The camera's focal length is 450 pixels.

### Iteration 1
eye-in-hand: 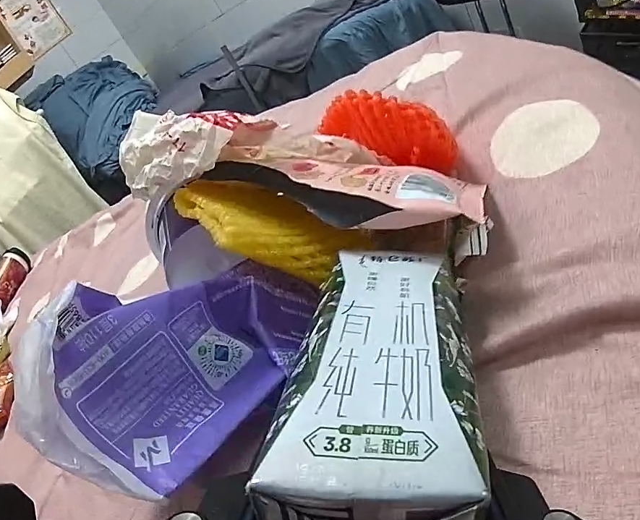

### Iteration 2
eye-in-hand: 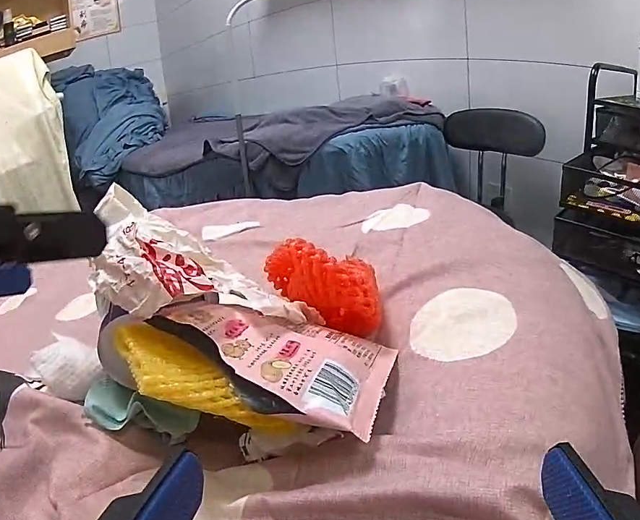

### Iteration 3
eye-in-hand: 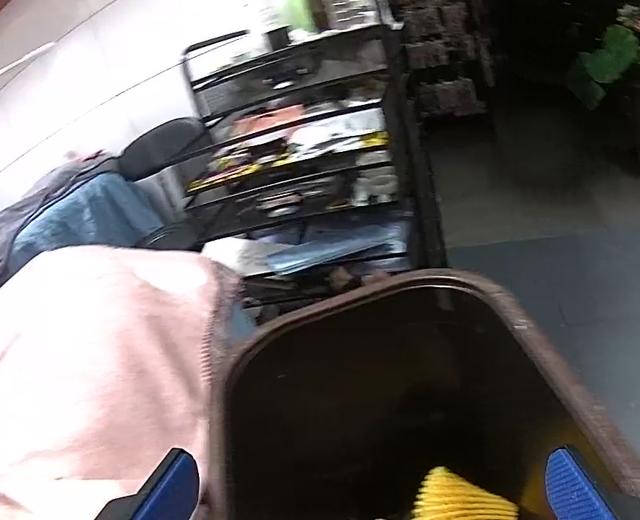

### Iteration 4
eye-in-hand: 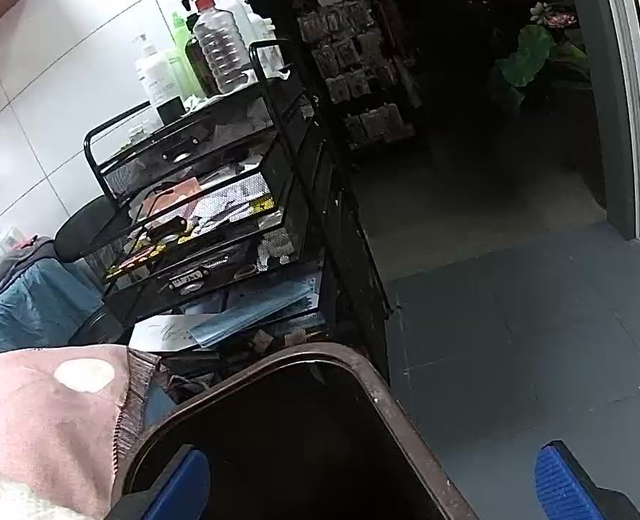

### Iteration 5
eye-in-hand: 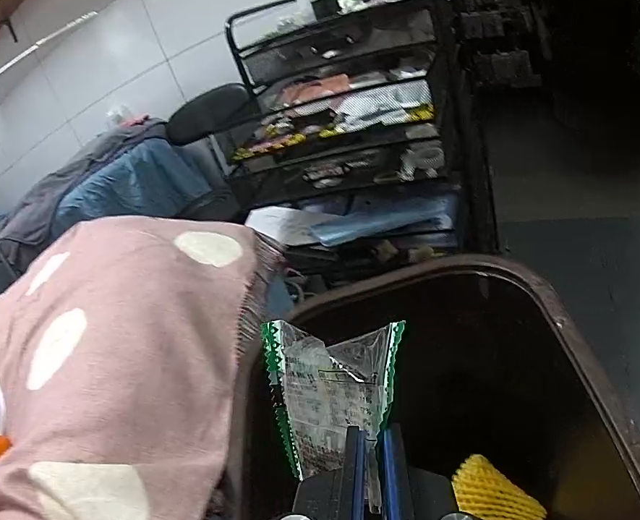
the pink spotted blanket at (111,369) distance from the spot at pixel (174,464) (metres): 0.082
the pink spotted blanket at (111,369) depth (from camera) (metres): 0.254
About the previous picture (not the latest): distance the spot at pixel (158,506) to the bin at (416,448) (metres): 0.167
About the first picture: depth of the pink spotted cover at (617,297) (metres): 0.122
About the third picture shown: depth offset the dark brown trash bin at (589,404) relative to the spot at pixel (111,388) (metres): -0.063
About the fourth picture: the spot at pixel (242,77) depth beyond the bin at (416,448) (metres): 0.468
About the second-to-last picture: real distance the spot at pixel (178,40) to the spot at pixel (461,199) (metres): 1.563
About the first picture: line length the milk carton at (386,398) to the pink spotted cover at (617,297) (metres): 0.092
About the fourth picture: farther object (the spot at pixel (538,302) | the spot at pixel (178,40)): spot at pixel (538,302)
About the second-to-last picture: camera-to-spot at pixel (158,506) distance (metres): 0.081
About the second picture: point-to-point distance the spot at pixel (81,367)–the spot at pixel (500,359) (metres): 0.267
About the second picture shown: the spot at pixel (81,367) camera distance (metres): 0.265
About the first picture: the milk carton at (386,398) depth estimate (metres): 0.089
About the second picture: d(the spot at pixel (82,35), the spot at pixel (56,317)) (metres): 2.915
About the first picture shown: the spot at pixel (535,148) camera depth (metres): 0.227
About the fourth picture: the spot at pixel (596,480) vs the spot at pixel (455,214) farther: spot at pixel (455,214)
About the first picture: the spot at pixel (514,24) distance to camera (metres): 1.097
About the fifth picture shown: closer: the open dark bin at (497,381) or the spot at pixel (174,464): spot at pixel (174,464)
